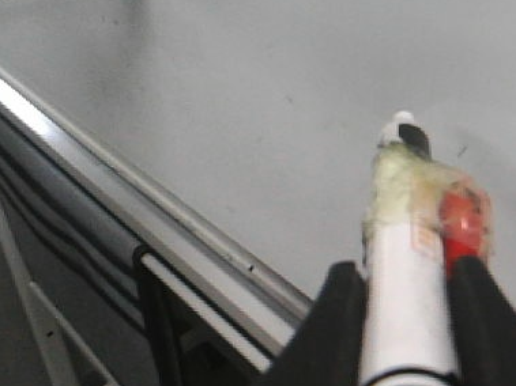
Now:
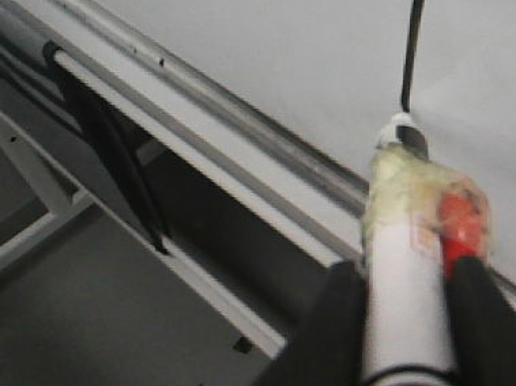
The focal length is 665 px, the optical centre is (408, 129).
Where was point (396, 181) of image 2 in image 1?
moved
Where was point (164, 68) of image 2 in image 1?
[252, 273]
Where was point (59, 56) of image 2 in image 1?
[146, 258]
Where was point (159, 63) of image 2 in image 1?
[249, 269]
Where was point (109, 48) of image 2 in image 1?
[201, 254]
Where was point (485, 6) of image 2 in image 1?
[504, 246]
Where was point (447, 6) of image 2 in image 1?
hidden
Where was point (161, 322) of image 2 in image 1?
out of view
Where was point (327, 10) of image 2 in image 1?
hidden
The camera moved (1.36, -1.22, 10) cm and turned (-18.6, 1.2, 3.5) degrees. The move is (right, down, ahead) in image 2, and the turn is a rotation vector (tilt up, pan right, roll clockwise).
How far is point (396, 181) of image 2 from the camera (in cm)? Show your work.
Match in image 1: it moved, so can't triangulate
Estimated depth ≈ 13.8 cm
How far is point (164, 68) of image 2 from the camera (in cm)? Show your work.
Match in image 1: (252, 273)
Lens distortion: small
With the camera's turn undone = (252, 273) rotated by (18.6, -1.2, -3.5) degrees = (243, 64)
Disparity in x = 243 − 164 = 79 px
Pixels from centre = 243 − 408 = -165 px
Depth = (focal length × move right − pixels from centre × move ahead) ÷ disparity = (665 × 1.36 − (-165) × 10) ÷ 79 = (904.4 − (-1650)) ÷ 79 = 2554.4 ÷ 79 = 32.3 cm
